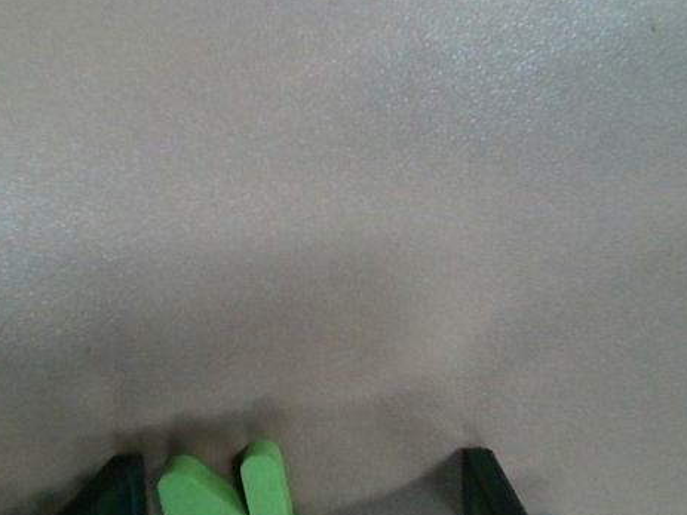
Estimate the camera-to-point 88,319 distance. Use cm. Approximately 14.1 centimetres.
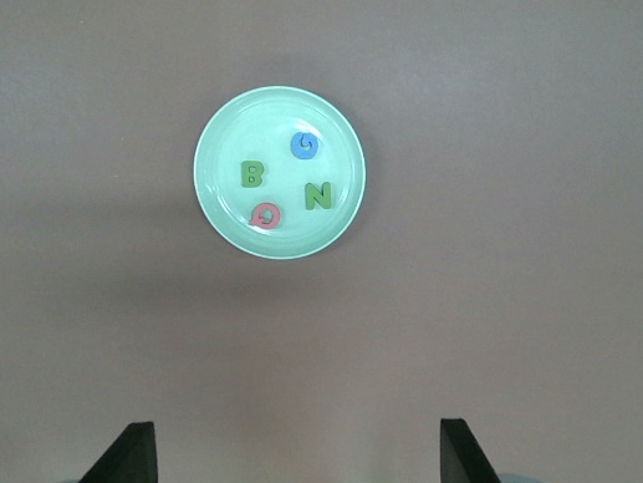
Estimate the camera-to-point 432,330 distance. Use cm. Approximately 62.5 centimetres.
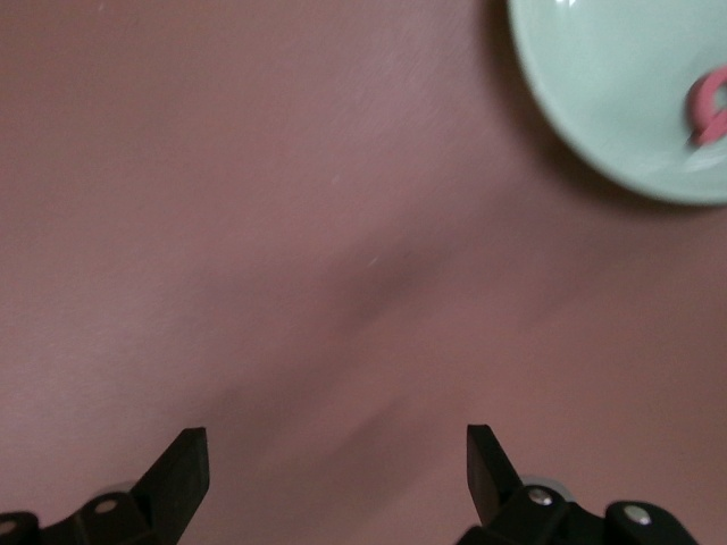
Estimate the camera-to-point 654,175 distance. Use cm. Approximately 20.8 centimetres.
